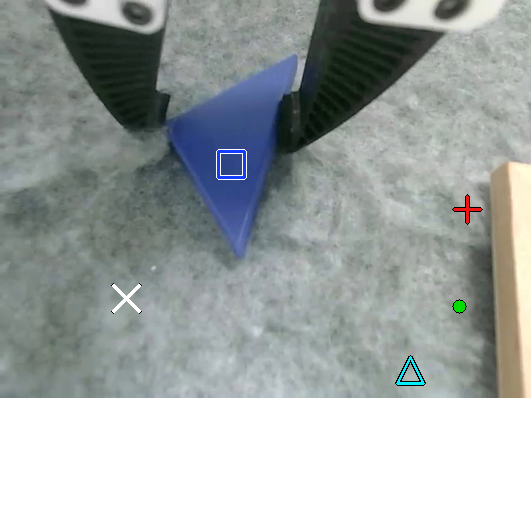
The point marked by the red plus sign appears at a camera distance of 0.112 m.
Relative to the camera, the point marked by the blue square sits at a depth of 0.107 m.
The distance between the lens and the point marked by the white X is 0.097 m.
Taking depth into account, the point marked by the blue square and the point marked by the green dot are 0.072 m apart.
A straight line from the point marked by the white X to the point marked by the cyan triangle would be 0.073 m long.
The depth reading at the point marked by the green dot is 0.099 m.
